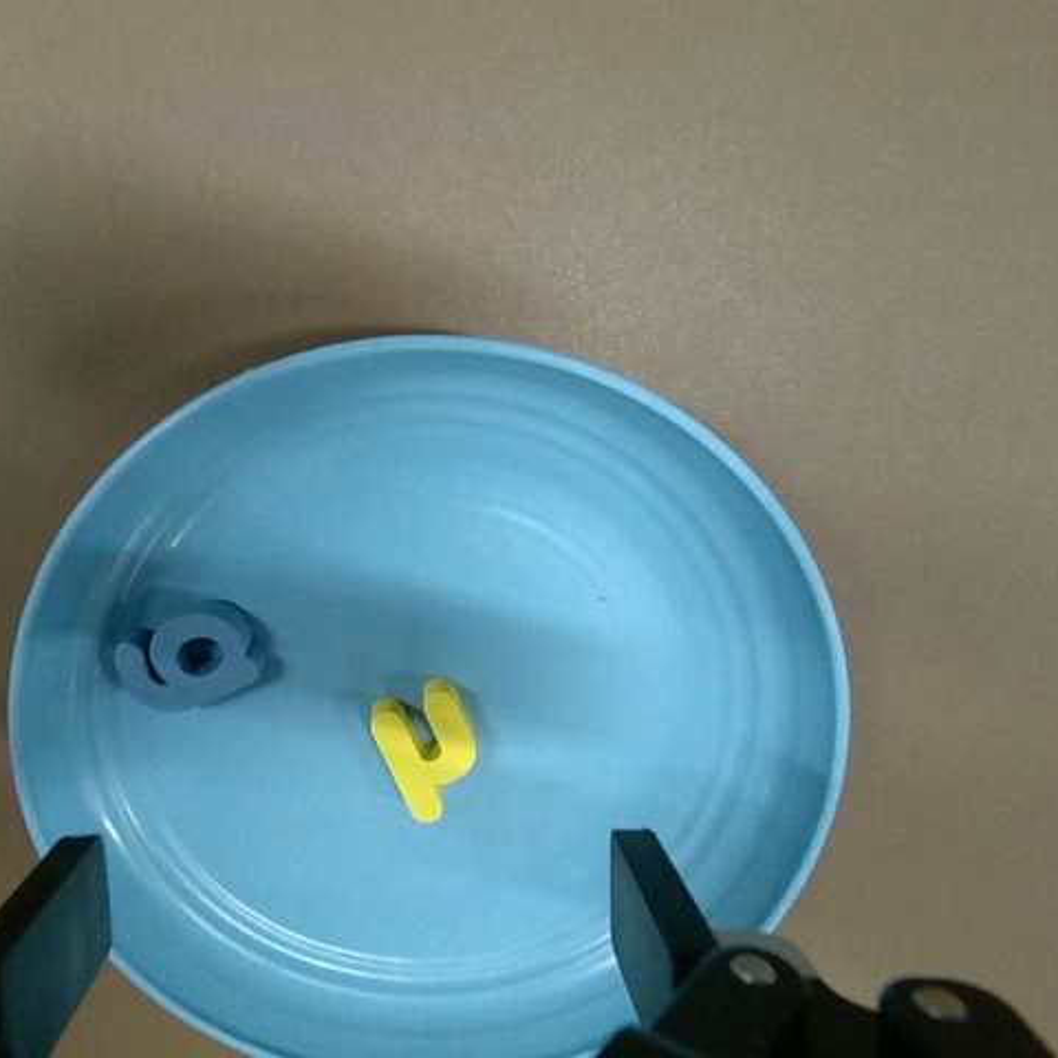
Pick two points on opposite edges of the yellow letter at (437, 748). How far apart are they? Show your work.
Real span: about 2.3 cm
Edge pixels: (388, 769), (474, 734)
Apparent span = sqrt((474 - 388)^2 + (769 - 734)^2) = 93 px
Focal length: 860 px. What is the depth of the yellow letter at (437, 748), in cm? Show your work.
Depth = focal length * real span / apparent span = 860 * 2.3 / 93 = 21.3 cm
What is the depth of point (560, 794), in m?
0.227
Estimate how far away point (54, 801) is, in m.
0.208
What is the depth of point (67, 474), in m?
0.207
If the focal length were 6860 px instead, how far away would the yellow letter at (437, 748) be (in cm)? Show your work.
Depth = focal length * real span / apparent span = 6860 * 2.3 / 93 = 169.7 cm
